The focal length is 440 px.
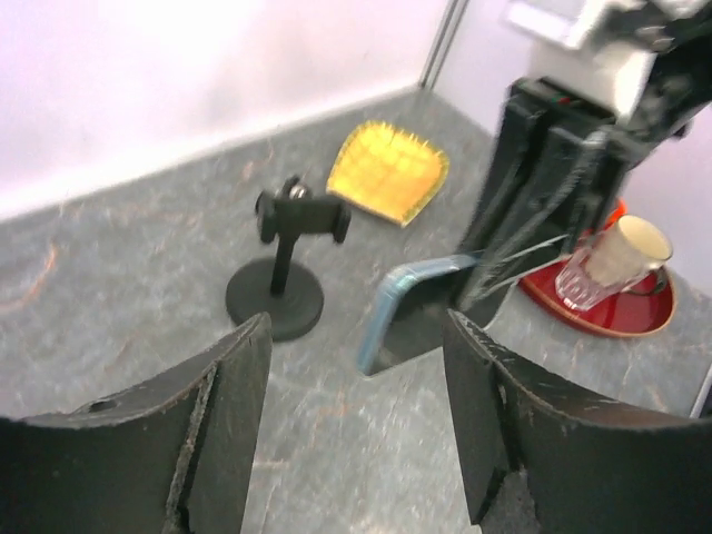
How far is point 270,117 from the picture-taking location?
72.6cm

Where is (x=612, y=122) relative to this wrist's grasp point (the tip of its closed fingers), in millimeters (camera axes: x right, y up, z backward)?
(125, 90, -64)

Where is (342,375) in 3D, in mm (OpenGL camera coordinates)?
(-22, -117, -478)

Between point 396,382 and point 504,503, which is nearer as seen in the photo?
point 504,503

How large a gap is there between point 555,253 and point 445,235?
383 millimetres

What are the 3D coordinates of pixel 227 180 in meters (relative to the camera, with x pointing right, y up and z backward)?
(-0.191, 0.124, -0.616)

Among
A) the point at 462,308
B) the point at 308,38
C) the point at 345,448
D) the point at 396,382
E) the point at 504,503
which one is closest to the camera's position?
the point at 504,503

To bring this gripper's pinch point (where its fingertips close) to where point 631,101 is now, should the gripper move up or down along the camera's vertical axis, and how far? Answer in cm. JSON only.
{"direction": "up", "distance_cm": 10.0}

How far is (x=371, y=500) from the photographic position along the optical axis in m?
0.41

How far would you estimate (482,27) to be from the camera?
2.766ft

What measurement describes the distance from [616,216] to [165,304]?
0.66 meters

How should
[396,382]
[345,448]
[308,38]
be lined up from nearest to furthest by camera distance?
[345,448] < [396,382] < [308,38]

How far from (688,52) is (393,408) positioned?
0.38 metres

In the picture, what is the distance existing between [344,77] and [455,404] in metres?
0.77

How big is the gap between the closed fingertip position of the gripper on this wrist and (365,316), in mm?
386

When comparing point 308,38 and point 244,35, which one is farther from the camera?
point 308,38

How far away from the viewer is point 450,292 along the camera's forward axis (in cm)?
26.5

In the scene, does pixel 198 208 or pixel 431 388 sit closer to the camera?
pixel 431 388

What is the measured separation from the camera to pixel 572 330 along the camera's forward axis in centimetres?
60.4

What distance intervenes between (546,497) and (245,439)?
7.6cm

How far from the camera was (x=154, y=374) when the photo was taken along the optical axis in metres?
0.43

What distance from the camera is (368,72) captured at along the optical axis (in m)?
0.83

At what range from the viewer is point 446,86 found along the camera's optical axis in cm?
95.0

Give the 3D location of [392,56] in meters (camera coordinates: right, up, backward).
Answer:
(0.057, 0.412, -0.842)

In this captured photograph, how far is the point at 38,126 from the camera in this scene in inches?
18.93

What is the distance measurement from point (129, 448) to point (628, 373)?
663 millimetres

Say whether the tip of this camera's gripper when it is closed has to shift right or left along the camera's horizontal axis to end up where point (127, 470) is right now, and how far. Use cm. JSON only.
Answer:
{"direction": "left", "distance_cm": 3.0}
